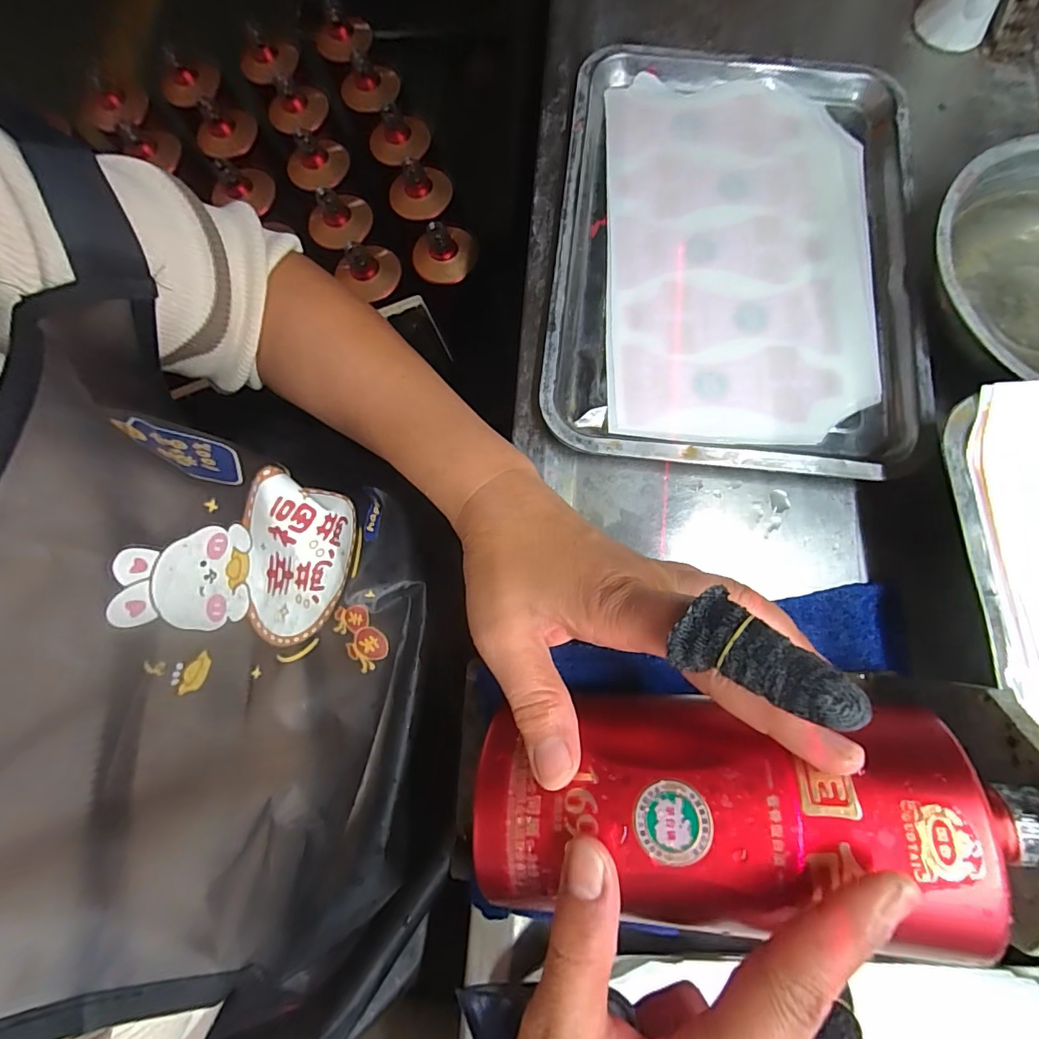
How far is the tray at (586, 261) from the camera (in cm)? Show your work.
Opposite edges: (736, 56), (736, 469)
Physical size ≈ 29.9 cm
Size in pixels = 469 - 56 = 413 px
Focal length ≈ 480 px
Depth = focal length · physical size / size in pixels = 480 · 29.9 / 413 = 34.8 cm
